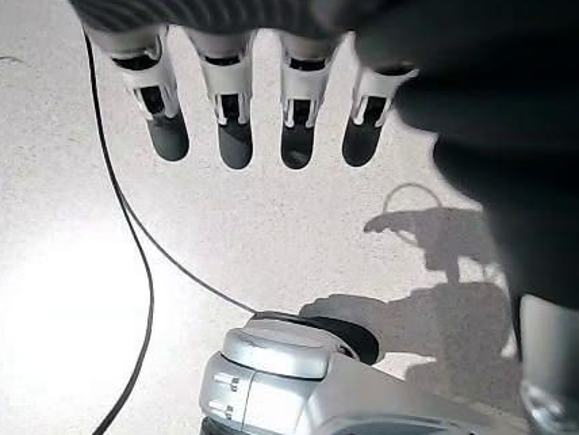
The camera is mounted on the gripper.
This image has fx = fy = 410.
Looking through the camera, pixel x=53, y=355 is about 22 in away.
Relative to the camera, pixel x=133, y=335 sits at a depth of 23 in.
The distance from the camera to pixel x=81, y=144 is 25 in.
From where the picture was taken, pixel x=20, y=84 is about 26 in away.
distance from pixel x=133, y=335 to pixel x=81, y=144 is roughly 12 in
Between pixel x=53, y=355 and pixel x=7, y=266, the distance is 6 in.
